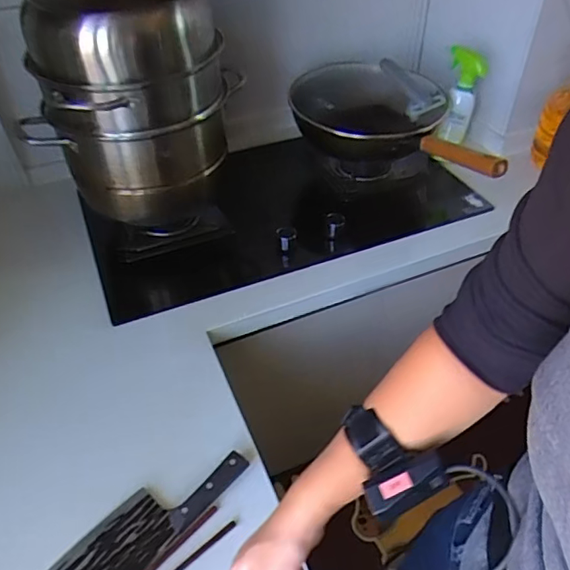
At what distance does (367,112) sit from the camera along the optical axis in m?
1.07

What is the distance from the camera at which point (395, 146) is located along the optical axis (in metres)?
1.00

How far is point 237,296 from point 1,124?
0.64 metres

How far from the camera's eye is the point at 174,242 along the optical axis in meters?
1.04

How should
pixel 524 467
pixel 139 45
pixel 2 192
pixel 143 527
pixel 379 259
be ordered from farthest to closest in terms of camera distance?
pixel 2 192 → pixel 379 259 → pixel 139 45 → pixel 143 527 → pixel 524 467

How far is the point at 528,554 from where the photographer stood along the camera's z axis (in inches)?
13.12

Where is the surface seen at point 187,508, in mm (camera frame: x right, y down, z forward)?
(-118, 271, 629)

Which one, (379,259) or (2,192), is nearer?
(379,259)

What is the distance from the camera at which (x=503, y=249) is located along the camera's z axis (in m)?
0.35

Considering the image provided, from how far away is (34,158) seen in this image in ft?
3.91

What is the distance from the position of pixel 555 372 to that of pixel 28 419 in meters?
0.83

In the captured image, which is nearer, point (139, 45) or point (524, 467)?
point (524, 467)

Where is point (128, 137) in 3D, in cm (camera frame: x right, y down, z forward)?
(-25.2, -23.8, 84.7)

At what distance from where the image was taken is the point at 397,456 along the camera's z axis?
0.45 m

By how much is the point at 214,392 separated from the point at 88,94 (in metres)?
0.51

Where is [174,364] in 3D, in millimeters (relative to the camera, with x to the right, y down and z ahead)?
(-184, 134, 870)

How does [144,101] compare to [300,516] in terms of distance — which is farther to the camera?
[144,101]

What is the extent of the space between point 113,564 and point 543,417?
536mm

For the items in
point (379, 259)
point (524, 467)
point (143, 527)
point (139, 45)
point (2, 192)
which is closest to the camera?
point (524, 467)

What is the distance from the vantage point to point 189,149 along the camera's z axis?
89.7 cm

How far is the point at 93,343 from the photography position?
0.87 m

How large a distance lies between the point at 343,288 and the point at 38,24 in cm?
63.3

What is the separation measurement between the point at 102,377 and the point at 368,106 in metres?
0.75
